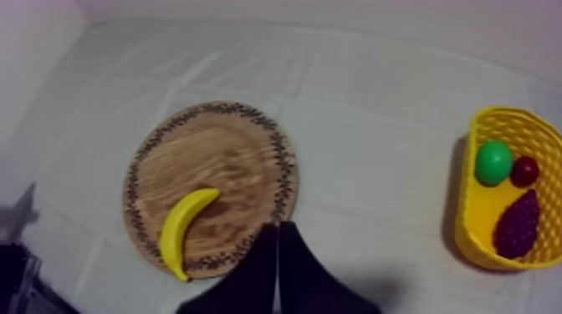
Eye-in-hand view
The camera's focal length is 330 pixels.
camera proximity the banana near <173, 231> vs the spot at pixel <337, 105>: the banana near <173, 231>
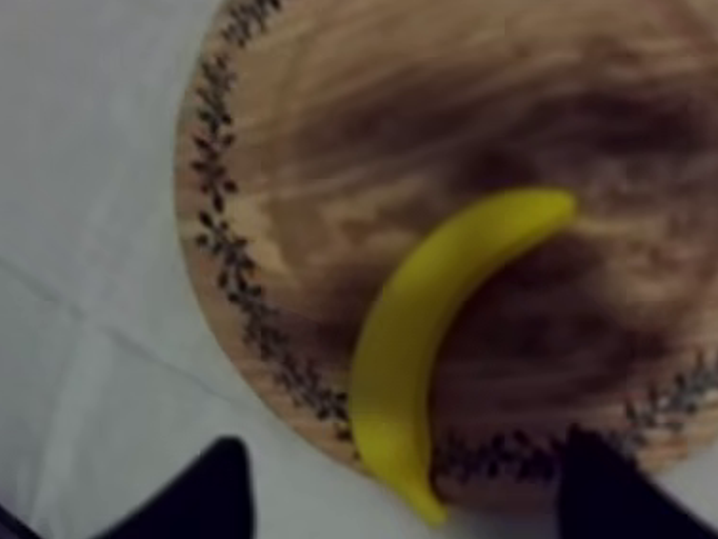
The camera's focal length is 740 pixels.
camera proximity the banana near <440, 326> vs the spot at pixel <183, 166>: the banana near <440, 326>
